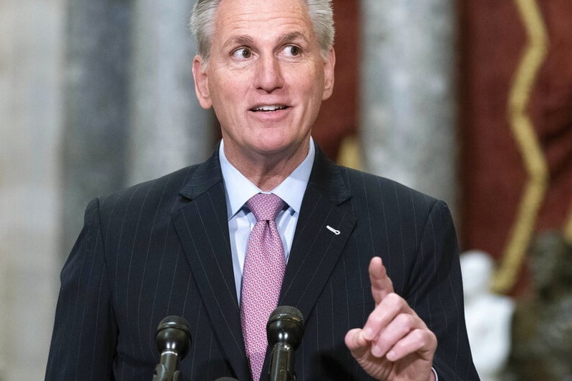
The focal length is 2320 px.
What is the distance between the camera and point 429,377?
3.43 m

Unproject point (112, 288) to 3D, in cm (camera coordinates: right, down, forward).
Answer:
(-30, 17, 399)

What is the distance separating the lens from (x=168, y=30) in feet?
45.7

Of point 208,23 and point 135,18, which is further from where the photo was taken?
point 135,18

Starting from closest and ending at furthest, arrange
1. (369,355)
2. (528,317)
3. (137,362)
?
(369,355), (137,362), (528,317)

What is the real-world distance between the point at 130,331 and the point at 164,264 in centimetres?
15

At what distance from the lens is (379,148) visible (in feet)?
40.3

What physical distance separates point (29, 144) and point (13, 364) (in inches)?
60.3

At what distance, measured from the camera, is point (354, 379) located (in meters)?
3.77

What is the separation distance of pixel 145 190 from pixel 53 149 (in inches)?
430

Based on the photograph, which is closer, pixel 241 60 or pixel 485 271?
pixel 241 60

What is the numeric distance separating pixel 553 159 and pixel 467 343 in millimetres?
8443

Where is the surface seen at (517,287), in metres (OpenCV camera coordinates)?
(1.24, 0.52, 12.43)

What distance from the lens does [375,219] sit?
407 cm

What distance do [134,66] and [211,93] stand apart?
10167 millimetres

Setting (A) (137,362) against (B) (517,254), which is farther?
(B) (517,254)

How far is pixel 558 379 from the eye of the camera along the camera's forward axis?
10.8 m

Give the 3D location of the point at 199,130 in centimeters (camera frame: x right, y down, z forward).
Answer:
(-52, -36, 1400)

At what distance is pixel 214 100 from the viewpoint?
417 centimetres

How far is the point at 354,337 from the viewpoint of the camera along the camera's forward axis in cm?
315

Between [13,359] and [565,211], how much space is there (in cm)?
406

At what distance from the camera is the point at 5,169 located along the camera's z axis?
15.1 meters

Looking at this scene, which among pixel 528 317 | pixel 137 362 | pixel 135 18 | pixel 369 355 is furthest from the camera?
pixel 135 18
